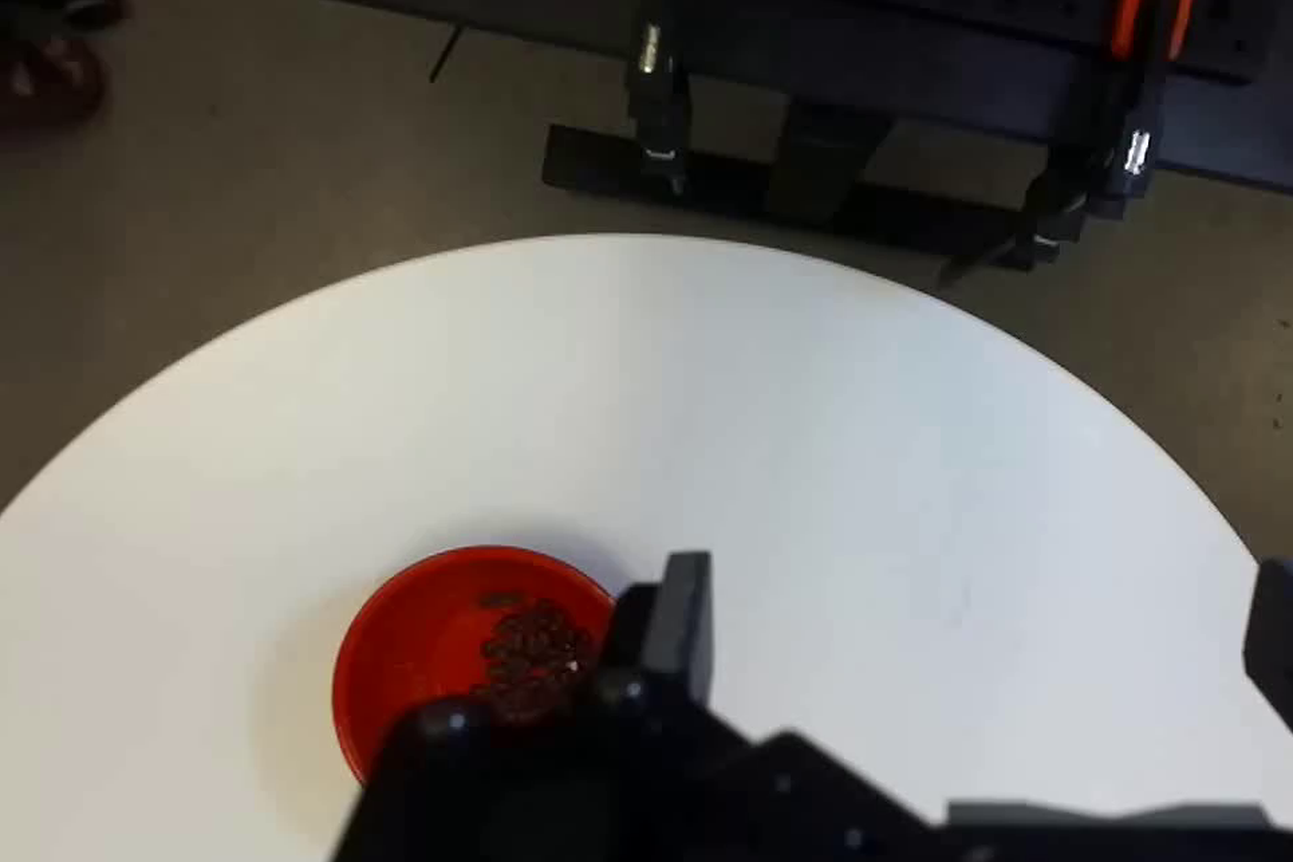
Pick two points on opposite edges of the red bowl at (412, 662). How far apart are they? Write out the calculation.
True size ~ 13.5 cm
Edges: (332, 702), (579, 572)
Size in the image = sqrt((579 - 332)**2 + (702 - 572)**2) = 279 px
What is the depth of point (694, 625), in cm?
13.3
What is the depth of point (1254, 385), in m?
1.370
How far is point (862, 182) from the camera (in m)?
1.318
